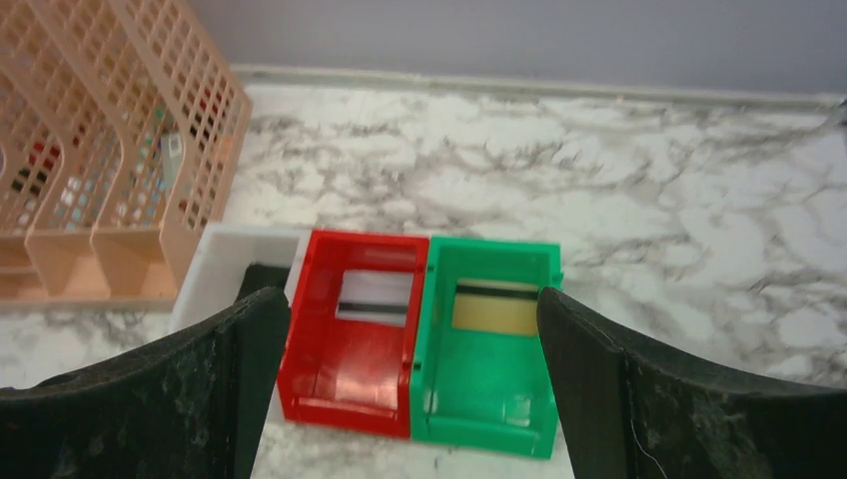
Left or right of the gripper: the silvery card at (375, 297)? Left
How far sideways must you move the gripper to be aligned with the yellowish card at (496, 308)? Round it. 8 centimetres to the right
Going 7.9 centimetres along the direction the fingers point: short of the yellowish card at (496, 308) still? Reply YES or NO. YES
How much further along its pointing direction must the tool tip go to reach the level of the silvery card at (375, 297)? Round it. 17 centimetres
